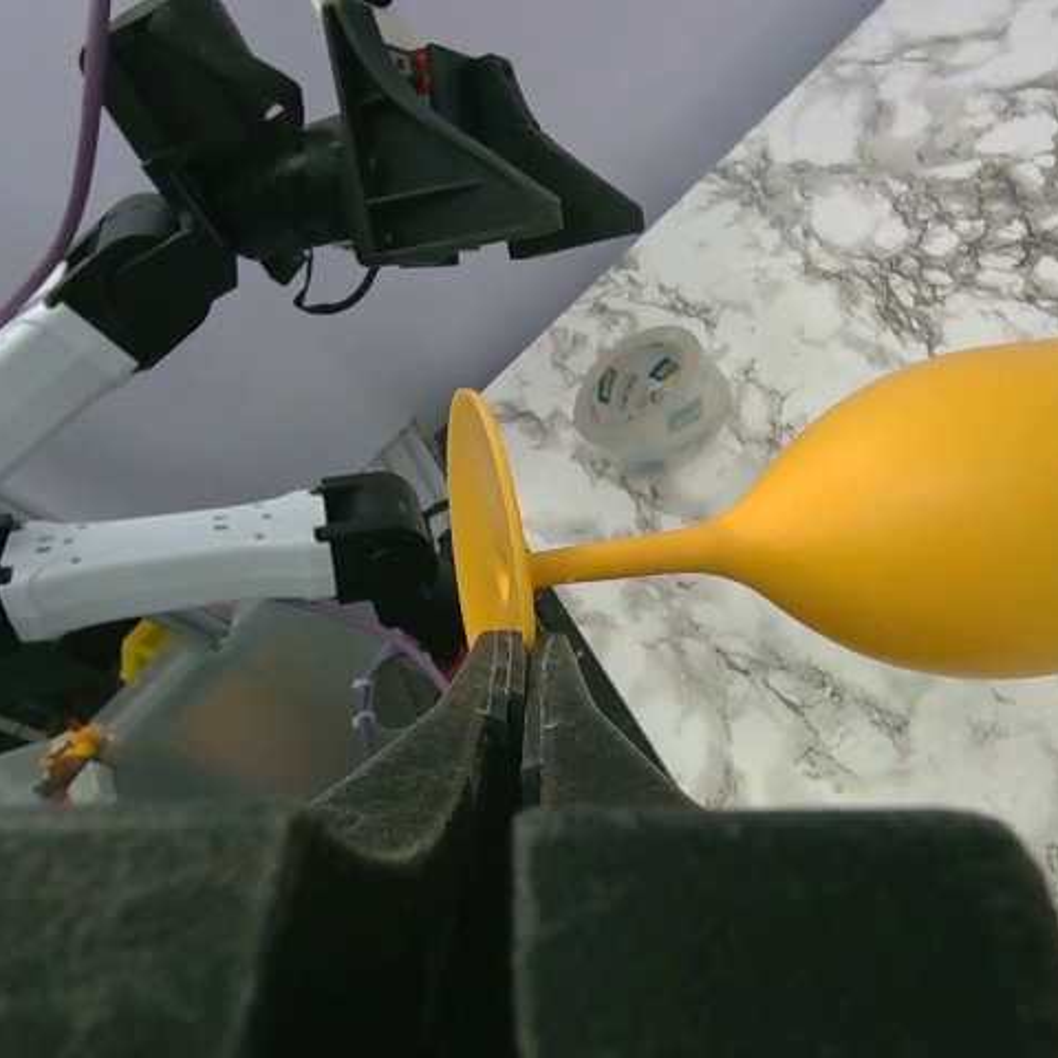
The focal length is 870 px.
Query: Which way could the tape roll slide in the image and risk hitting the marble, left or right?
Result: Right
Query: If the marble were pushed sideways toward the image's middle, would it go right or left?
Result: Left
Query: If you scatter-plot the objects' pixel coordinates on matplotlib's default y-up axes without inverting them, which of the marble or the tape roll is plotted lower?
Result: The marble
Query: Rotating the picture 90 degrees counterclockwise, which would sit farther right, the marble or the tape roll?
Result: The tape roll
